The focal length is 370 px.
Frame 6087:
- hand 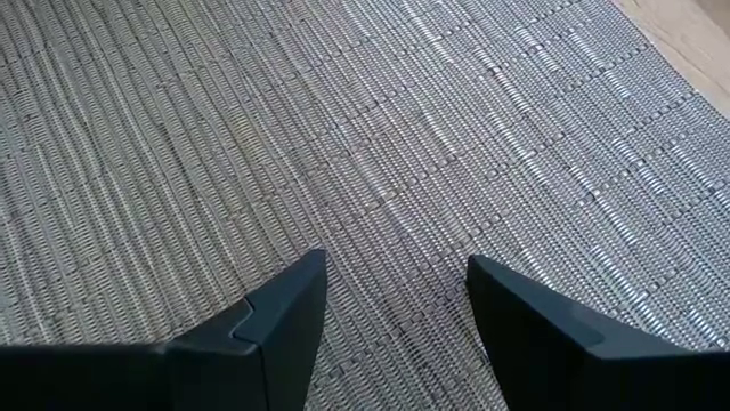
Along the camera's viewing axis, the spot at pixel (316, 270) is 92 millimetres out.
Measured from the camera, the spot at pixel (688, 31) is 154 millimetres away.
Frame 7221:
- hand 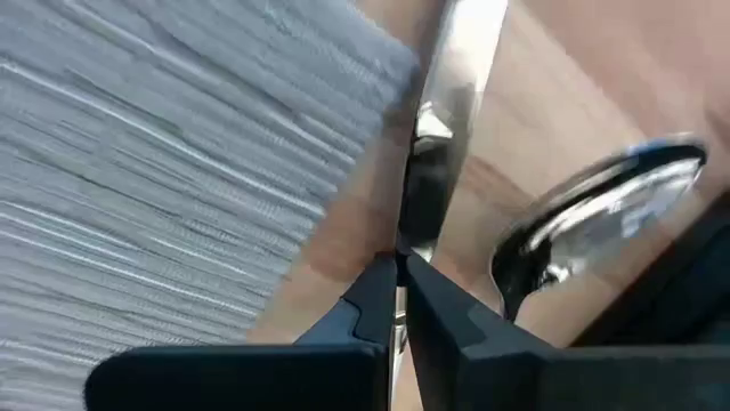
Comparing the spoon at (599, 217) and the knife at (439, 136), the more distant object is the spoon.
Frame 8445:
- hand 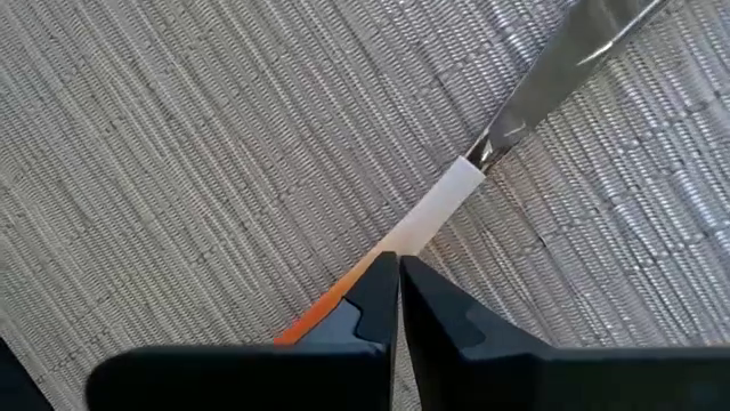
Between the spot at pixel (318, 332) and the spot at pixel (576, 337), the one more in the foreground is the spot at pixel (318, 332).
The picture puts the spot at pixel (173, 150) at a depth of 136 millimetres.
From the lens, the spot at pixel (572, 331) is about 121 millimetres away.
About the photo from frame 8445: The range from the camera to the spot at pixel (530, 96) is 111 millimetres.
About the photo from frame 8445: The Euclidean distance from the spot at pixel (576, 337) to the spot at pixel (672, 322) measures 28 millimetres.
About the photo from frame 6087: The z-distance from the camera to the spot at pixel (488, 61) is 148 millimetres.
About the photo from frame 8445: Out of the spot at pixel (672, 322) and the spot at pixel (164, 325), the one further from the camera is the spot at pixel (164, 325).
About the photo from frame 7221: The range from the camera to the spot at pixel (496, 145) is 111 millimetres.
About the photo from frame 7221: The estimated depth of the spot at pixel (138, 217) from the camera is 98 millimetres.
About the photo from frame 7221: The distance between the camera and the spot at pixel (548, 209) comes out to 121 millimetres.
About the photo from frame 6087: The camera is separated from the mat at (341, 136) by 136 millimetres.
